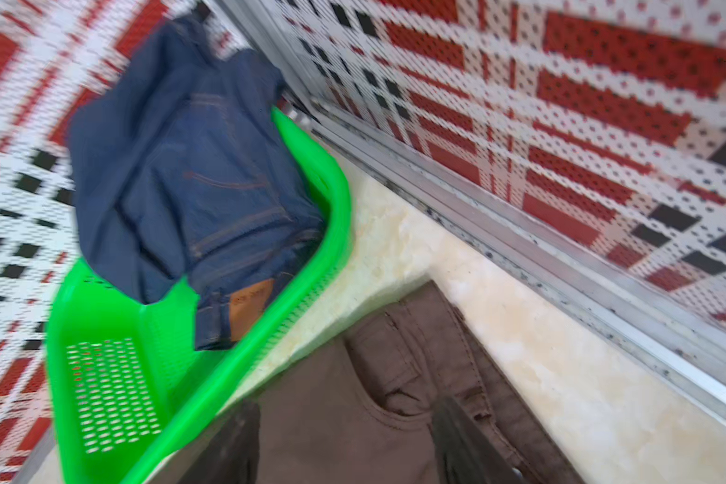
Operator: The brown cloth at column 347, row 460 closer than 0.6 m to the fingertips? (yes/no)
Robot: yes
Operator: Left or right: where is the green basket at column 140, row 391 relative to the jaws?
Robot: left
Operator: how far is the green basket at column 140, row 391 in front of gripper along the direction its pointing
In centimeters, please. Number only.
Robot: 20.7
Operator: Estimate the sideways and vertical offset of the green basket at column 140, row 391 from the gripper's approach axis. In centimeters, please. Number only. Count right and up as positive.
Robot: -25.2, -23.2
